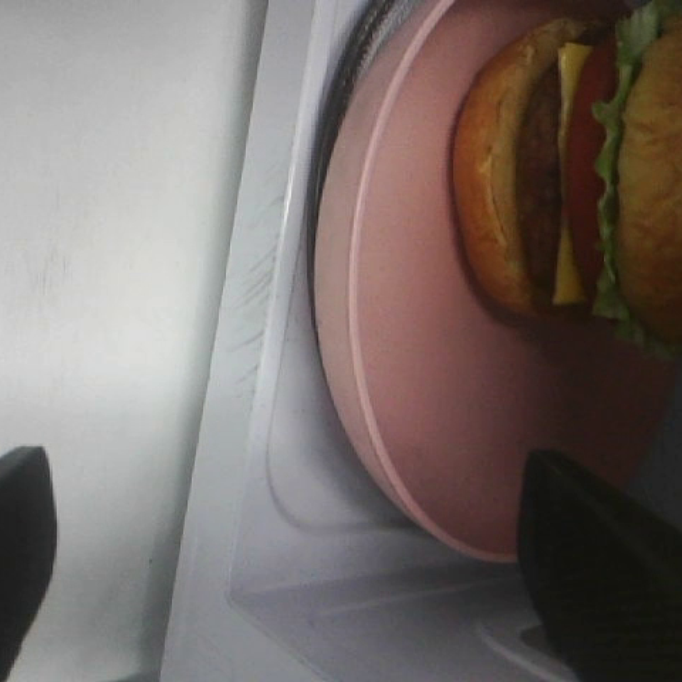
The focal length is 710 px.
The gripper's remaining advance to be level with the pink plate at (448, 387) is 13.1 cm.
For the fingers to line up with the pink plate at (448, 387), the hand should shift 6.1 cm to the right.
